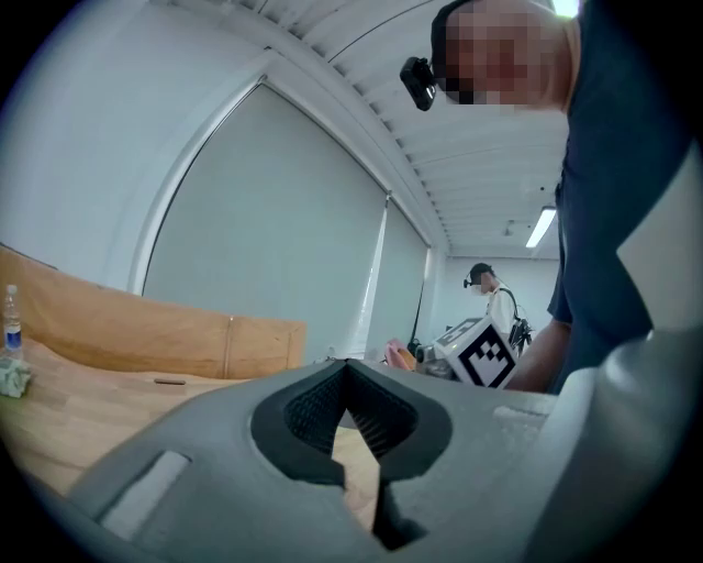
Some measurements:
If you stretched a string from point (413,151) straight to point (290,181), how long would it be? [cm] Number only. 163.2
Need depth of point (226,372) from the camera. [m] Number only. 0.575
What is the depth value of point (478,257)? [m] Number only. 3.312
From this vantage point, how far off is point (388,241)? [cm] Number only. 221.7
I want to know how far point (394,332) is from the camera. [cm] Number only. 242.1
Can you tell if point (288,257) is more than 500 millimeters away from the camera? yes
